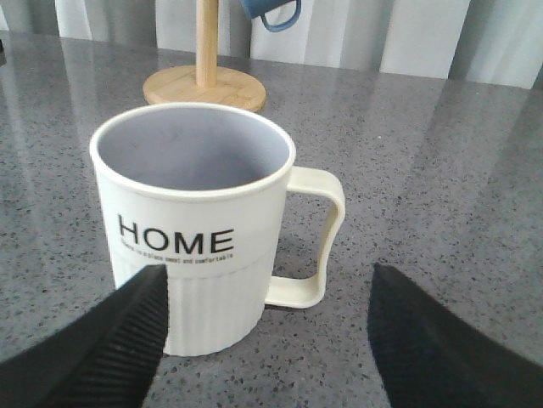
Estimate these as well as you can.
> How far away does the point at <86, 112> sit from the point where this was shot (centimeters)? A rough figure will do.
40 cm
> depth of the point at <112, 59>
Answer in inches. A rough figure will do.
21 in
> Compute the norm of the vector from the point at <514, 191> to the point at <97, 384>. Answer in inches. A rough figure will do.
14 in
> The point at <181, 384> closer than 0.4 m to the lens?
yes
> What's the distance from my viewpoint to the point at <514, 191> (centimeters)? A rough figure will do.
35 cm
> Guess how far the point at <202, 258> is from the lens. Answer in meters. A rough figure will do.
0.16 m
